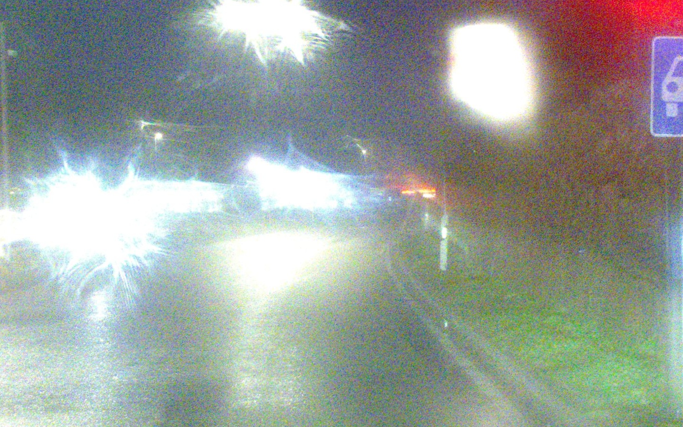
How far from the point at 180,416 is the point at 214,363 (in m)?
3.85

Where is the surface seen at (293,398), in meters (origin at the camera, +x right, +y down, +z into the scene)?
(-0.36, 1.38, 12.22)

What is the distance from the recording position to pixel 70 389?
12684 mm

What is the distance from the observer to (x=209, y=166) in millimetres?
70421

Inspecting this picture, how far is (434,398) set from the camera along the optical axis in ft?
40.5

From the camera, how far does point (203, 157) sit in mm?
70553

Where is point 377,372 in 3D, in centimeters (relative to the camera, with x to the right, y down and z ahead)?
(31, 136, 1405)

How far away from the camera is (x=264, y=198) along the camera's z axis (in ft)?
232

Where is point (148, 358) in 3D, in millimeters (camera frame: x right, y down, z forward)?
(-1816, 1359, 15331)

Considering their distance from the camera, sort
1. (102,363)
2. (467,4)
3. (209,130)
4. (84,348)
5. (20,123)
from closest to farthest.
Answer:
(102,363) < (84,348) < (467,4) < (20,123) < (209,130)

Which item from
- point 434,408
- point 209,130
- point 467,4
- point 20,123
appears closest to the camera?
point 434,408

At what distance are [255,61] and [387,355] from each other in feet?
181

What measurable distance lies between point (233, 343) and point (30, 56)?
61.7ft

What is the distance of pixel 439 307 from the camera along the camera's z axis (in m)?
22.2

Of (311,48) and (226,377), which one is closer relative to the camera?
(226,377)

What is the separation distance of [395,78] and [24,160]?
477 inches

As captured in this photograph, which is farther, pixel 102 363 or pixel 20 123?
pixel 20 123

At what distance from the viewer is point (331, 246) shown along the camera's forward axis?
7086 centimetres

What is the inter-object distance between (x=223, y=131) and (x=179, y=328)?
52158 millimetres

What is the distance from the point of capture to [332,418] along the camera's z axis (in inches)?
432

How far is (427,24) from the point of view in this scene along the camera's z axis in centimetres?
2444

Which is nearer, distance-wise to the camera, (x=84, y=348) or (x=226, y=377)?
(x=226, y=377)

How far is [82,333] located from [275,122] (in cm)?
5319
